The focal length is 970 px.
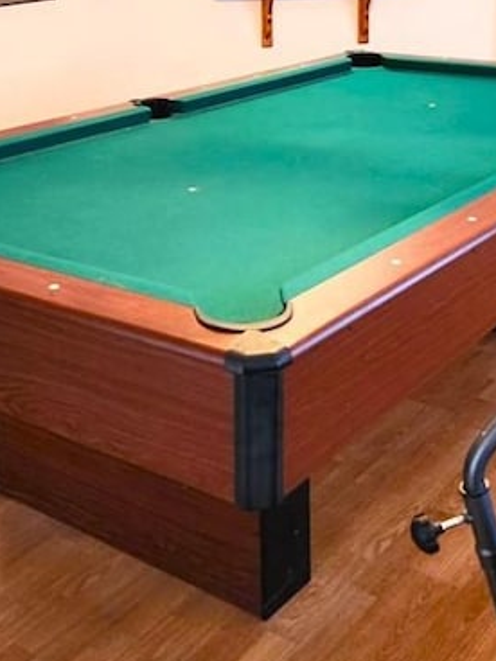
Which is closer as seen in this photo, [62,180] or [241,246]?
[241,246]

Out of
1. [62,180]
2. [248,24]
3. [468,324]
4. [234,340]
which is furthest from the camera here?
[248,24]

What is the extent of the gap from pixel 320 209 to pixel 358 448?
2.77ft

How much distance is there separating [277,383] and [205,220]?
2.18 ft

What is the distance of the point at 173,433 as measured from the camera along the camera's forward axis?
124 cm

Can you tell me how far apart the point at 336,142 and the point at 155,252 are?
34.1 inches

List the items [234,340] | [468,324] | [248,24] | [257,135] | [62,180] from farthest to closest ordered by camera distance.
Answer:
[248,24] → [257,135] → [62,180] → [468,324] → [234,340]

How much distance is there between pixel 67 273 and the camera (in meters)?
1.40

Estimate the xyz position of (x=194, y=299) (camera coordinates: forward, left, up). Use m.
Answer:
(1.33, 0.07, 0.05)

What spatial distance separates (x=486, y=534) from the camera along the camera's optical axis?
3.89ft

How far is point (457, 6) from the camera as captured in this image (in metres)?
4.72

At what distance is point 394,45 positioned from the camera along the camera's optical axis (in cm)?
474

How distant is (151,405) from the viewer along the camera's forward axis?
4.08 feet

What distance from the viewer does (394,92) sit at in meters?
2.89

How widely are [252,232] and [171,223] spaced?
154 mm

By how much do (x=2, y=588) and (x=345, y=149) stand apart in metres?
1.18

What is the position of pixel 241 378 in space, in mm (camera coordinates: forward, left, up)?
(1131, 7, -52)

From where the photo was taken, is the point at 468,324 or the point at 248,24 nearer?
the point at 468,324

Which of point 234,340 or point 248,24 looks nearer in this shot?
point 234,340

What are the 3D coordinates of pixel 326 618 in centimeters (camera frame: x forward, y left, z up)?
(188, -15, -53)

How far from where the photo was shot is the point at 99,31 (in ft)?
13.9

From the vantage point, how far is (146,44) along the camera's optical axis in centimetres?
441

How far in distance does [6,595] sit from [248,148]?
3.56 feet
